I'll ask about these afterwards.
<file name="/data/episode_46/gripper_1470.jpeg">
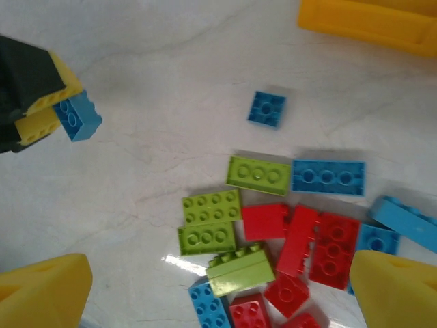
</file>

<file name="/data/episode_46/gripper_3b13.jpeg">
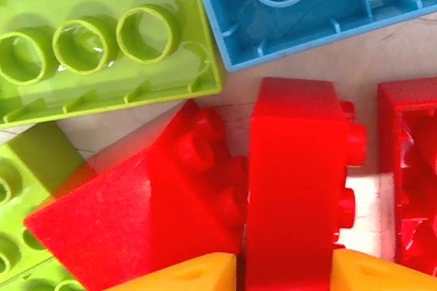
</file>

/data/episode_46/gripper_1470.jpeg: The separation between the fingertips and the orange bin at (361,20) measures 244 mm.
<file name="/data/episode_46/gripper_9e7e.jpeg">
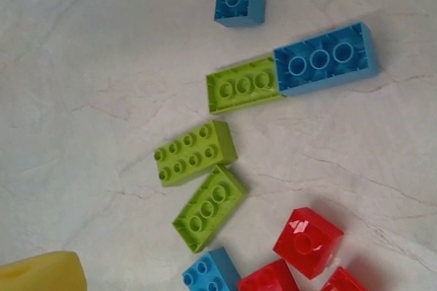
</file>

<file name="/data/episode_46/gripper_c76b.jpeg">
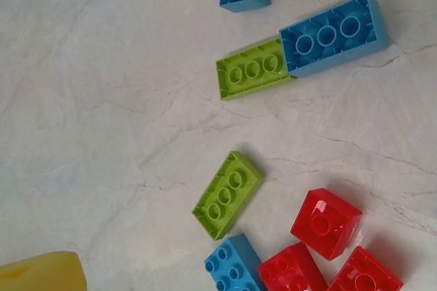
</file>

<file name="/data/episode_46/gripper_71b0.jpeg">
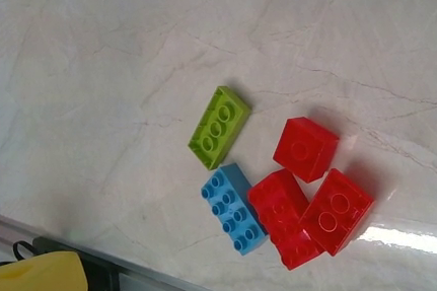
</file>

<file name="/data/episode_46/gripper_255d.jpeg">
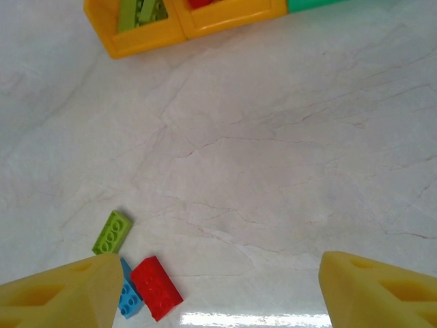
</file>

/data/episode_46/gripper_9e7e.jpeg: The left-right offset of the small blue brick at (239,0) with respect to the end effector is 28 mm to the left.
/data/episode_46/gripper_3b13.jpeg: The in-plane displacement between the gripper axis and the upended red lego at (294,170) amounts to 3 mm to the right and 27 mm up.
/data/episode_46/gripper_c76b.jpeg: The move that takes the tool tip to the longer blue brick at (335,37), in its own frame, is 35 mm to the right, 10 mm up and 175 mm forward.
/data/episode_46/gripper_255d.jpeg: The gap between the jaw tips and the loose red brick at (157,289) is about 242 mm.
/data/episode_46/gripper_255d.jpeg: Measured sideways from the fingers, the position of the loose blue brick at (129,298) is 104 mm to the left.
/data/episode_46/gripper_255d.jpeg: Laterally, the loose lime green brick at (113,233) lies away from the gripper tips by 136 mm to the left.
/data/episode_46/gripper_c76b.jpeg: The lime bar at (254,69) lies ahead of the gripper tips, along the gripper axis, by 215 mm.
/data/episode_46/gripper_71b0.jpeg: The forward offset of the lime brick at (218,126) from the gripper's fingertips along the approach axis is 218 mm.
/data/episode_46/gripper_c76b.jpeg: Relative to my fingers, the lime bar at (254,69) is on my left.
